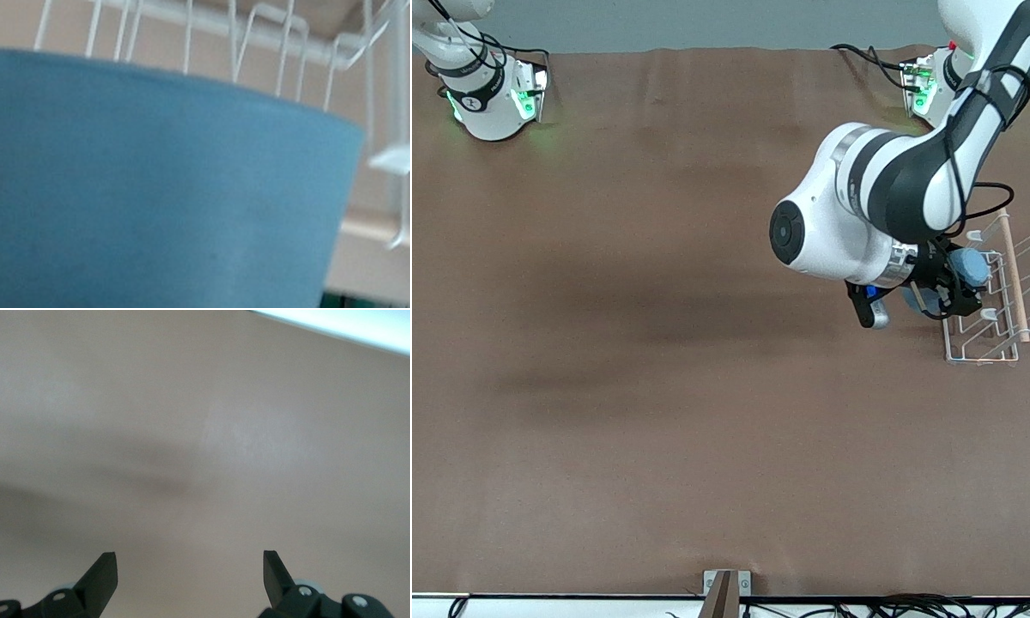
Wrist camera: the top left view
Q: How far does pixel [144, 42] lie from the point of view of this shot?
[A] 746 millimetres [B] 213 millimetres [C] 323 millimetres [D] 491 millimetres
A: D
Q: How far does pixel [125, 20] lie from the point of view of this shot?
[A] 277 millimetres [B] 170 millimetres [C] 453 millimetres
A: C
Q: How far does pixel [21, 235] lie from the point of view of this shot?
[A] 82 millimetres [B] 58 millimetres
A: A
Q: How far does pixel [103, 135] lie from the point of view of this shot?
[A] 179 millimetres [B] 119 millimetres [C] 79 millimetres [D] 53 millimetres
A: C
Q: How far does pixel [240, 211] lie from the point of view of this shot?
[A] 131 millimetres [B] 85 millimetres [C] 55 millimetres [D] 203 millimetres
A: B
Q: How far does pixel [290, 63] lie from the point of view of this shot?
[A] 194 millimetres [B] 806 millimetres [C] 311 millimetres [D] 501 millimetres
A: D
